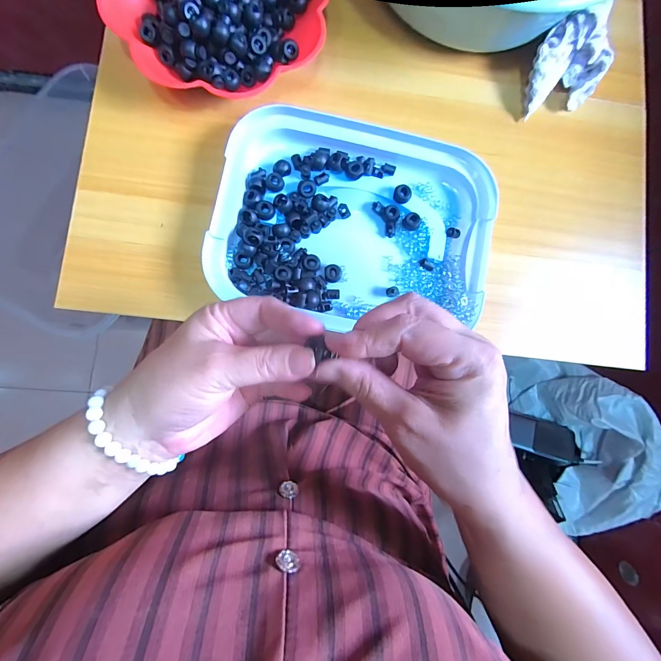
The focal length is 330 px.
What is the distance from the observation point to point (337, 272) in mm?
321

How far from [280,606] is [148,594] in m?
0.07

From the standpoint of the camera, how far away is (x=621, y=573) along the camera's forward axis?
2.602 ft

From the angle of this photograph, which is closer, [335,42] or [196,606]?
[196,606]

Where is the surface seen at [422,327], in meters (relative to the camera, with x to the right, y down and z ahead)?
(0.047, -0.002, 0.169)

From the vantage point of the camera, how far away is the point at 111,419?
18.8cm

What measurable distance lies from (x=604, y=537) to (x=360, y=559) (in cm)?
93.1

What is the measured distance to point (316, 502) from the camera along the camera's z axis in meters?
0.27

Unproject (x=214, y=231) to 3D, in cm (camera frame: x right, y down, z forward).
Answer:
(-10.7, -9.2, 30.1)

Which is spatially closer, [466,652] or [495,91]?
[466,652]

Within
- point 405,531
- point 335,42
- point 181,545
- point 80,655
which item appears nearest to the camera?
point 80,655

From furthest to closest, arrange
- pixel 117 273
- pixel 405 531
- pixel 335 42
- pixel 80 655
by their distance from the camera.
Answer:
pixel 335 42
pixel 117 273
pixel 405 531
pixel 80 655

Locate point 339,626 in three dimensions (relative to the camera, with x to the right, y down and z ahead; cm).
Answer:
(0.5, 14.7, 17.4)

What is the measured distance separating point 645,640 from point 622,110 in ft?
1.67

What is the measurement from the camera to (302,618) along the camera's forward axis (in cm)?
17.5

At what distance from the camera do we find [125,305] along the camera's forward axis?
12.74 inches

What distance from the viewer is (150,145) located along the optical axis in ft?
1.10

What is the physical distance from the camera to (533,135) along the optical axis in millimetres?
382

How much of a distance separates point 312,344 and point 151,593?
0.472ft

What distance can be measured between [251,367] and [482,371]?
12.0 cm

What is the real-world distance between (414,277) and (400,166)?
0.12 m

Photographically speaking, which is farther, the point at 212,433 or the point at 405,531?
the point at 405,531

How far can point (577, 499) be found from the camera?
607 mm
